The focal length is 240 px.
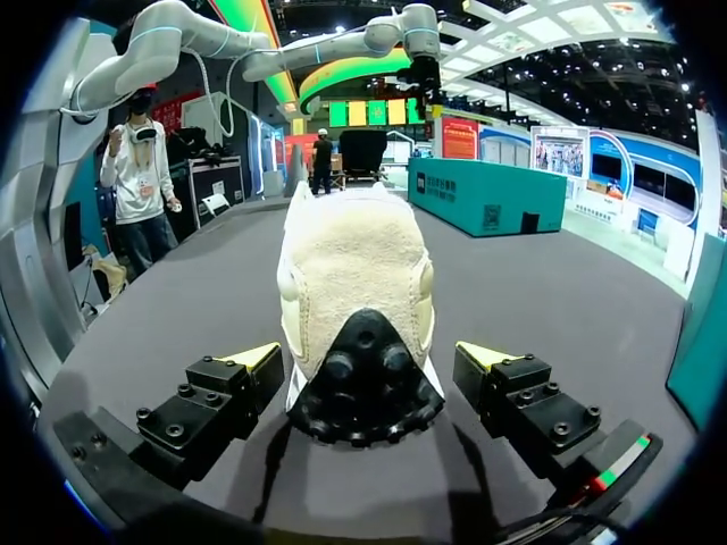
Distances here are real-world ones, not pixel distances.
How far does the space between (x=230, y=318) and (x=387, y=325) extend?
0.633ft

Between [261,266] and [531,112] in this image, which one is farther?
[531,112]

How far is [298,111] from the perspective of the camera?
21.293 feet

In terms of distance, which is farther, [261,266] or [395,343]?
[261,266]

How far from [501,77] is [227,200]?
754.9 centimetres

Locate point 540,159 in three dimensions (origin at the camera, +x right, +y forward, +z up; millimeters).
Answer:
(4803, 5042, 2843)

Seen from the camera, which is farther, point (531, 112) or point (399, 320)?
point (531, 112)

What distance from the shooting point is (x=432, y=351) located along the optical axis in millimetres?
172

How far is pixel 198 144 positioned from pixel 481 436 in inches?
98.79

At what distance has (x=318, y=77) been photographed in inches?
226.11

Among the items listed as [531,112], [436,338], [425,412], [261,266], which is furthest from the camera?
[531,112]

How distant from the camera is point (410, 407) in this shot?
0.343ft

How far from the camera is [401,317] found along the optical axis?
0.089 metres

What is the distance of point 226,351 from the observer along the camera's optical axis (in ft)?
0.543

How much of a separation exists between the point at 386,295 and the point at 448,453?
0.099 m

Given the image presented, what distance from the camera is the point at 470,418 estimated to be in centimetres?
11.3

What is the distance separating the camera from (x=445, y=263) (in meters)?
0.313

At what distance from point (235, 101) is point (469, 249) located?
6.200 metres

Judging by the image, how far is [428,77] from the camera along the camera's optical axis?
1.565 ft

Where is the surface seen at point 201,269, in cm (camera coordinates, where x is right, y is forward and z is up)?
(-25.9, 30.8, -1.4)

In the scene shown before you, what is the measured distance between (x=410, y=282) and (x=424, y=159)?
22.32 inches

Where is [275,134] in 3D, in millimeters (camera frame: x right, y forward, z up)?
(-2674, 5866, 3630)

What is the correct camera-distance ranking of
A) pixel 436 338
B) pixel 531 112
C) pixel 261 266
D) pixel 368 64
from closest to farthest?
pixel 436 338 < pixel 261 266 < pixel 368 64 < pixel 531 112
